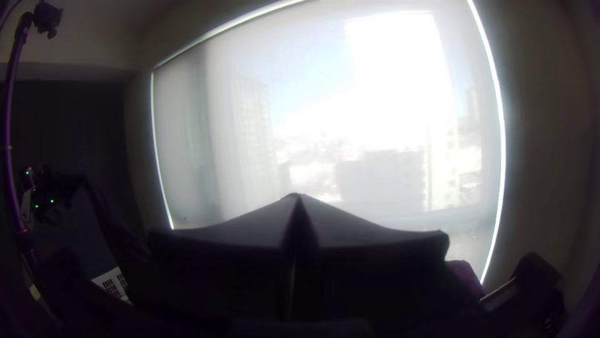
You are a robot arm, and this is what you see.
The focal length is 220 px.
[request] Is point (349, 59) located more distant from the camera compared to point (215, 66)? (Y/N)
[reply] N
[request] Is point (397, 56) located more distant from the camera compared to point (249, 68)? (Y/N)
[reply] N
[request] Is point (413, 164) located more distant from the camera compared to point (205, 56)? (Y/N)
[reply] N
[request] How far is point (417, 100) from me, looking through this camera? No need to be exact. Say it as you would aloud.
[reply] six hundred ninety-three millimetres
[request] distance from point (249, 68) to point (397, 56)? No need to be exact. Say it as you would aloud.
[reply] six hundred thirty-six millimetres
